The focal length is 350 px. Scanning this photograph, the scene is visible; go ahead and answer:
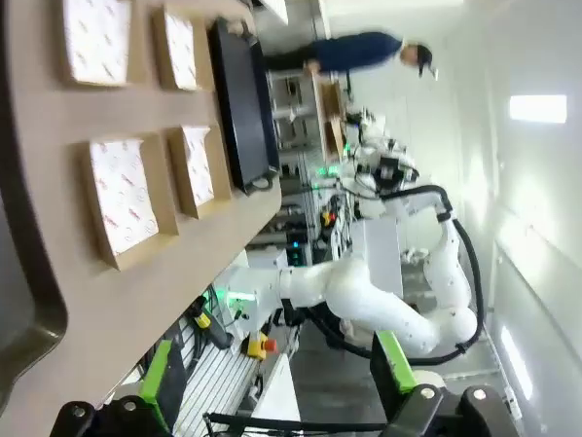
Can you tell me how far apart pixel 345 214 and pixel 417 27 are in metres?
2.660

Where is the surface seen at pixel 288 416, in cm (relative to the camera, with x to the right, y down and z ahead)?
(-0.8, 78.1, 124.7)

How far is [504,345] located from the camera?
2.959m

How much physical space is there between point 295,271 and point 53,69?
2.634 feet

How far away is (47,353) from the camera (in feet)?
0.789

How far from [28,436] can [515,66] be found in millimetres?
3532

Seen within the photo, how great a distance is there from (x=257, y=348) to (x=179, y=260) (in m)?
0.652

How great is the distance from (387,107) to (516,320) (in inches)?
112.27

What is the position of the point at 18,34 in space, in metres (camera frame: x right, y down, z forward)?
(-0.268, -0.185, 0.238)

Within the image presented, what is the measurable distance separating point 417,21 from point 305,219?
2.926 m

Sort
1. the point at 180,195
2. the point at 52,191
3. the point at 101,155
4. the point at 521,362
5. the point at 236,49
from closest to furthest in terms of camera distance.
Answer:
the point at 52,191
the point at 101,155
the point at 180,195
the point at 236,49
the point at 521,362

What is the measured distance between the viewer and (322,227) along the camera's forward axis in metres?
2.804

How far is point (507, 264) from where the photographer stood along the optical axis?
3016 mm

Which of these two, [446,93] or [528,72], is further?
[446,93]

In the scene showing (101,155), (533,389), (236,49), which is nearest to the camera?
(101,155)

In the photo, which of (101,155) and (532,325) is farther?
(532,325)

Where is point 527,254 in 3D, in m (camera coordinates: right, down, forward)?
(2.095, 0.305, 2.636)

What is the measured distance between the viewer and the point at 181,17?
21.84 inches

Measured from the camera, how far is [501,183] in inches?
123.29

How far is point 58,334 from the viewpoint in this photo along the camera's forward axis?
25.8 cm

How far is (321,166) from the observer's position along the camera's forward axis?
283.4cm

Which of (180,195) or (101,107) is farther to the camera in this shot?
(180,195)

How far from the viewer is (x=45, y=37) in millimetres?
273
